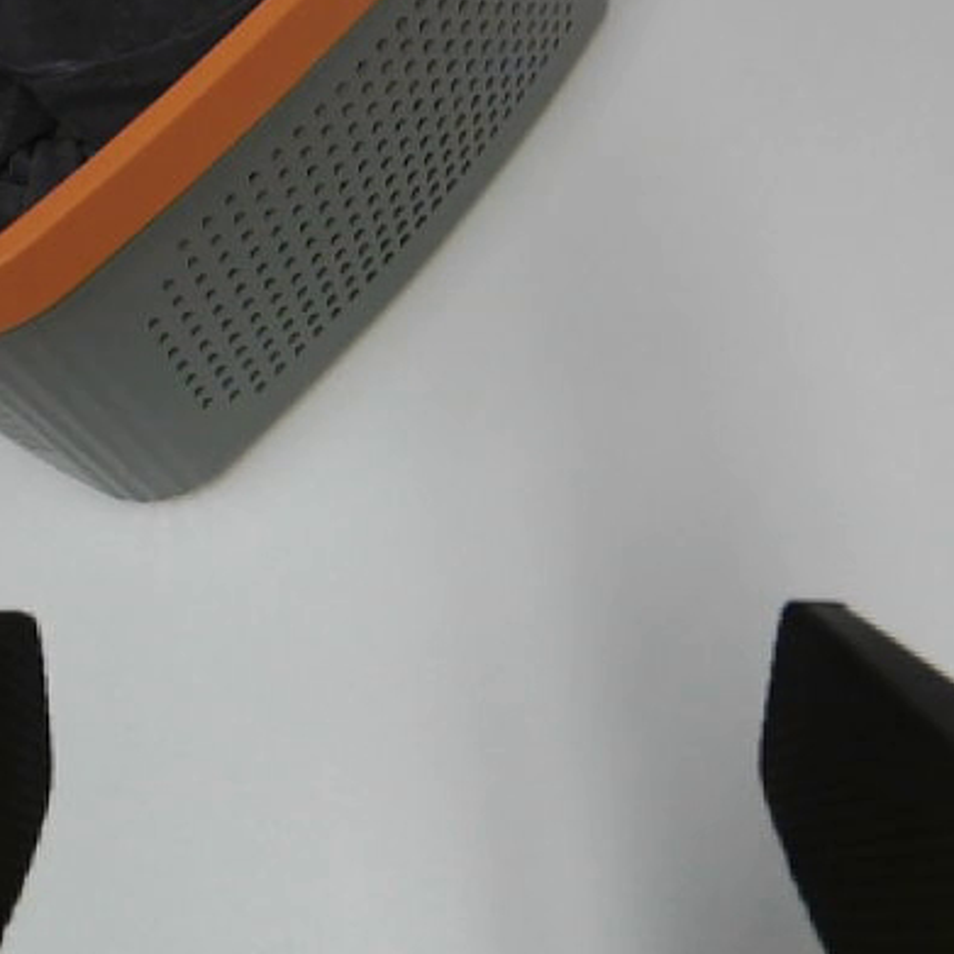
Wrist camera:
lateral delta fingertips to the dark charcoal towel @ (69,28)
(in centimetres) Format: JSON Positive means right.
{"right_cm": -13}

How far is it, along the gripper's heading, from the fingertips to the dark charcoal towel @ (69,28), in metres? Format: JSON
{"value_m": 0.41}

